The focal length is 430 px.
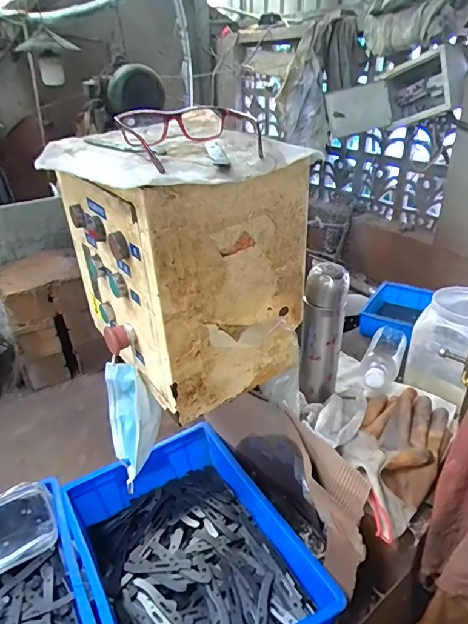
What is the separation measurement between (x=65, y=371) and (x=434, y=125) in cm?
239.8

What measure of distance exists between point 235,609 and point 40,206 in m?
1.910

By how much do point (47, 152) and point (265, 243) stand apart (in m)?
0.281

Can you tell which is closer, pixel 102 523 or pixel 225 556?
pixel 225 556

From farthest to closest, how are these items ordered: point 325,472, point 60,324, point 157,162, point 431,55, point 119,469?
point 431,55
point 60,324
point 119,469
point 325,472
point 157,162

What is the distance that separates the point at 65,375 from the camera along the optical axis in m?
2.158

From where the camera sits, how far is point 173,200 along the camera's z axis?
1.299ft

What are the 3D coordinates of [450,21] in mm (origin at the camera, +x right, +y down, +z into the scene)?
(1055, -1419, 2117)

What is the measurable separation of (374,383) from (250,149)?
43.7 centimetres

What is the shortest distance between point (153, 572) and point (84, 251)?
52.9cm

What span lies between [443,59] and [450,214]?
31.06 inches

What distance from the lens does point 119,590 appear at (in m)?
0.695

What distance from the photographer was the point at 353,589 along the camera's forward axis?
1.927ft

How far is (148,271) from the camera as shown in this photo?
42.6 cm

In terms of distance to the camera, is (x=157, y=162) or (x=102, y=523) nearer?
(x=157, y=162)

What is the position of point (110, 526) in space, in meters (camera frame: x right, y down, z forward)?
(-0.233, 0.404, 0.818)

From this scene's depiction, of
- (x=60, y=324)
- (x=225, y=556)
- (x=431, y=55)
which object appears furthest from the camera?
(x=431, y=55)

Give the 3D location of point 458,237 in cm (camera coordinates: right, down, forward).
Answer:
(125.9, -41.6, 243.1)

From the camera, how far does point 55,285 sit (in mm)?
1972

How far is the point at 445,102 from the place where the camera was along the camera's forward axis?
222.9 centimetres

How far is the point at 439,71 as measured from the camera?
7.309 feet

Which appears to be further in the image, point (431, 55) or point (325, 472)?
point (431, 55)

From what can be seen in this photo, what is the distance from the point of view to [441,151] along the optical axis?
2.451m
